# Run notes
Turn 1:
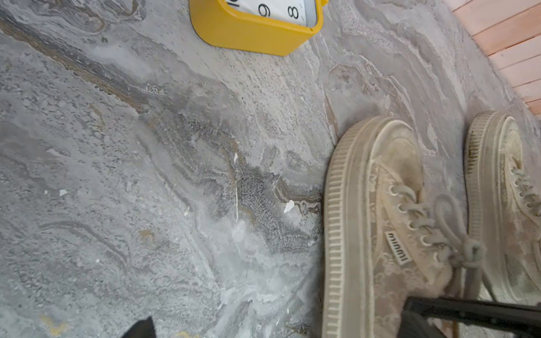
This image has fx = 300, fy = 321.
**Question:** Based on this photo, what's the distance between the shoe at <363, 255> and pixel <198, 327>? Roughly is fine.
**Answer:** 12cm

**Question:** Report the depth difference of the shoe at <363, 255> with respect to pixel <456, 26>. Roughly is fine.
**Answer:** -24cm

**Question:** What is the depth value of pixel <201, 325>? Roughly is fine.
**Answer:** 21cm

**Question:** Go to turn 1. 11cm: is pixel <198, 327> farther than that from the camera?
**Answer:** Yes

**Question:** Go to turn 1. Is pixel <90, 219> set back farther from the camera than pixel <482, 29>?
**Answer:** No

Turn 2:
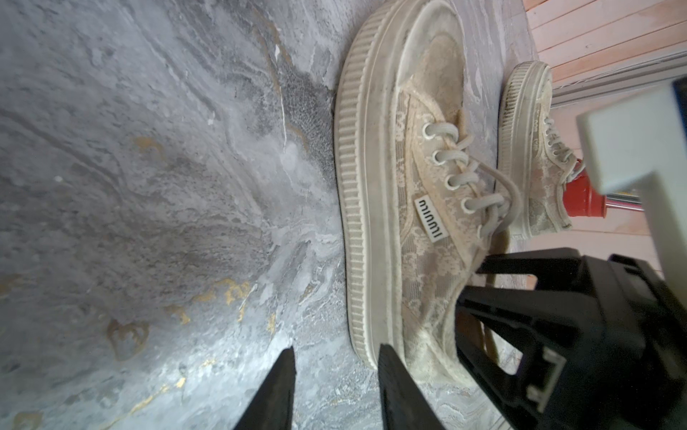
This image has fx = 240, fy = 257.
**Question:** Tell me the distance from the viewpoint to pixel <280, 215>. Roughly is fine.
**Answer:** 14cm

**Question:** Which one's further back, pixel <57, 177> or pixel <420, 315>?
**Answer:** Pixel <420, 315>

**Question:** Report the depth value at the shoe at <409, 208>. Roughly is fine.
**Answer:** 14cm

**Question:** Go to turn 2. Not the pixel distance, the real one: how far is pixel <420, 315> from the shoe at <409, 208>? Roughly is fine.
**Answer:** 6cm

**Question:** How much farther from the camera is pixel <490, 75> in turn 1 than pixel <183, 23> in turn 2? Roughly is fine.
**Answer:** 41cm

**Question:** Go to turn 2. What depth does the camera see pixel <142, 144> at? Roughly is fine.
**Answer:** 10cm

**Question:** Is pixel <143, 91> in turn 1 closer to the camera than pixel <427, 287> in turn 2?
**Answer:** No

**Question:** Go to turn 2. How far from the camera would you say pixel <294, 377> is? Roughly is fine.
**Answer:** 9cm

